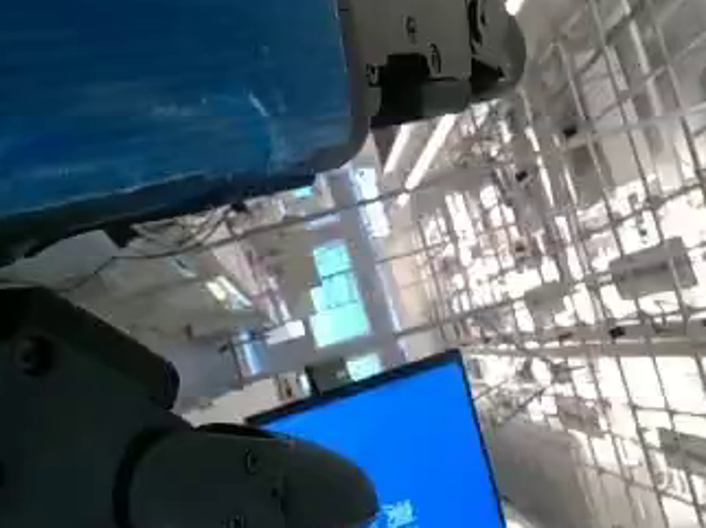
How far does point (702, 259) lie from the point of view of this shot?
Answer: Maybe 4262 millimetres.
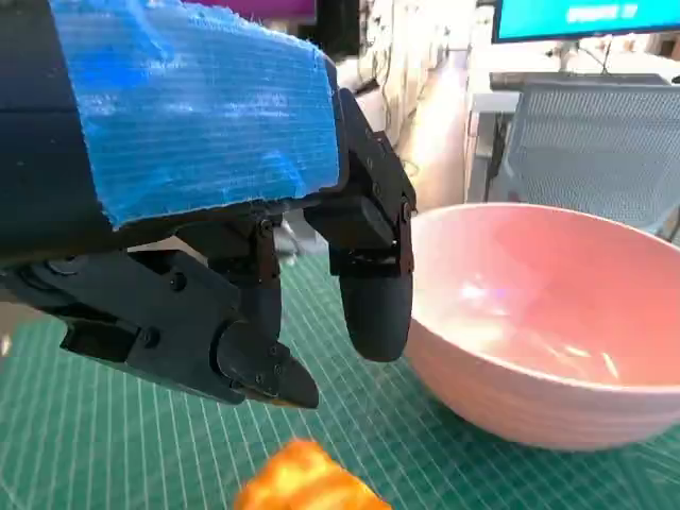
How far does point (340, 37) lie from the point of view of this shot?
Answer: Maybe 1698 millimetres.
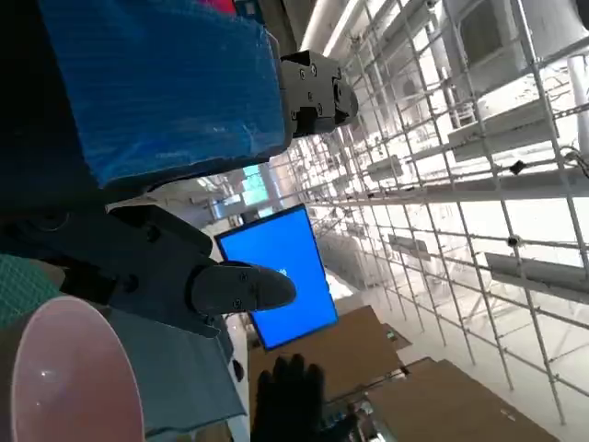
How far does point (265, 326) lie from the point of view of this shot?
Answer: Maybe 1368 millimetres.
